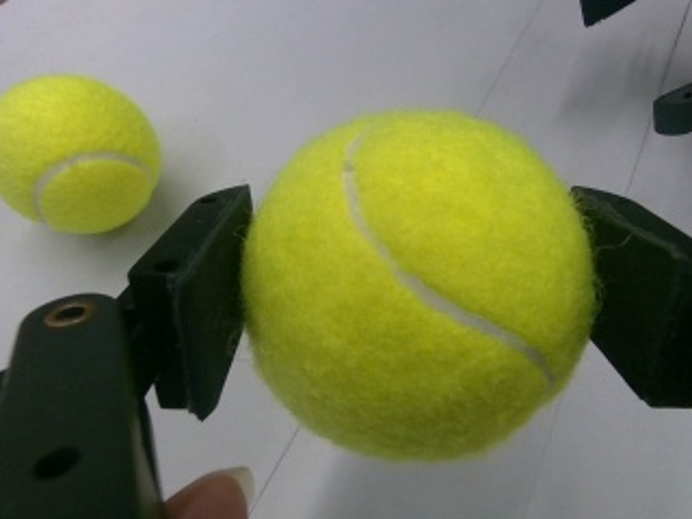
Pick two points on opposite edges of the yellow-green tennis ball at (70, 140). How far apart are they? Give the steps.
Actual size ~ 6.2 cm
Endpoints: (70, 76), (70, 232)
Size in pixels = 232 - 76 = 156 px
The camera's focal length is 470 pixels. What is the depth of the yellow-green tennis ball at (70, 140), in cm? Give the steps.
Distance = focal length * actual size / size in pixels = 470 * 6.2 / 156 = 18.7 cm
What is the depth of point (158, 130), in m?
0.253
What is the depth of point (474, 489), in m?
0.180
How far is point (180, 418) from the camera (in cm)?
18.5
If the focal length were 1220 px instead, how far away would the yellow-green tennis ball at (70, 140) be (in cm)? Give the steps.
Distance = focal length * actual size / size in pixels = 1220 * 6.2 / 156 = 48.5 cm
